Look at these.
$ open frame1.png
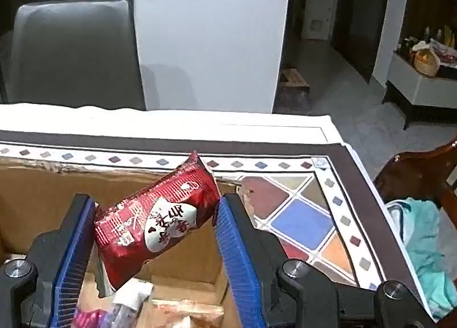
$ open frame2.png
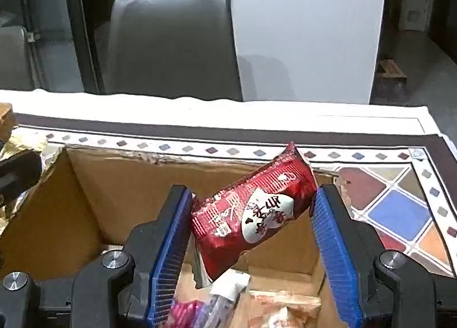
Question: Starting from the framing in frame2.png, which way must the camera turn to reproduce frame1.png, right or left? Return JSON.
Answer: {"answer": "right"}

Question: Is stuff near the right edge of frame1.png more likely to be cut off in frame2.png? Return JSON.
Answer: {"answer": "yes"}

